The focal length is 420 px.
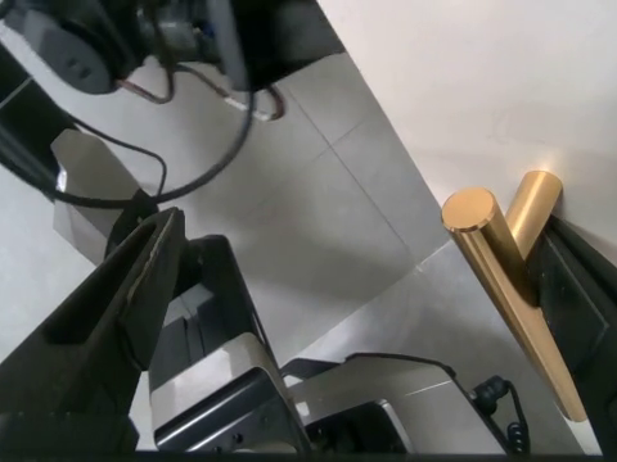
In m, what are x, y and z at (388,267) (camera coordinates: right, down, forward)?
(0.173, 0.079, 0.907)

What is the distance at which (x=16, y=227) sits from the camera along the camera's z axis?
634 millimetres

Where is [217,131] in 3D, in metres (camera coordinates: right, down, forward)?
(-0.133, -0.148, 0.630)

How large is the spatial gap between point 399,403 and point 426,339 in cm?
30.7

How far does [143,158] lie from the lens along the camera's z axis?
636mm

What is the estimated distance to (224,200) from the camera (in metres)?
0.71

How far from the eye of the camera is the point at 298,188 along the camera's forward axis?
0.72 m

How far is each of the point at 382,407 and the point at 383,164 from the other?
1.290 feet

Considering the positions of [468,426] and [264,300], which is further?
[264,300]

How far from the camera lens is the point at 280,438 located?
0.39 metres

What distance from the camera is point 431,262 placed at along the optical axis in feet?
3.01

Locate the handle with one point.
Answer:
(512, 295)

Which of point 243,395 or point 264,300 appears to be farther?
point 264,300

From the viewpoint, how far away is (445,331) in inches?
32.19

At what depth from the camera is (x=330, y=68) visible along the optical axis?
0.61 m

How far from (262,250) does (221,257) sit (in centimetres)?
28.4

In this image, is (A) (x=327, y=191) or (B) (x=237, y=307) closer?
(B) (x=237, y=307)

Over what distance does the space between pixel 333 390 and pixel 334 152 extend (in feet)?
1.21
